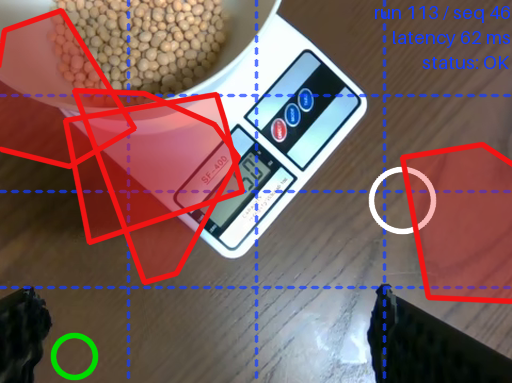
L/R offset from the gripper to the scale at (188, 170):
Left: 1.6 centimetres.
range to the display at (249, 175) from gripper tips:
15.2 centimetres.
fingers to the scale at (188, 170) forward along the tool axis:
14.7 centimetres.
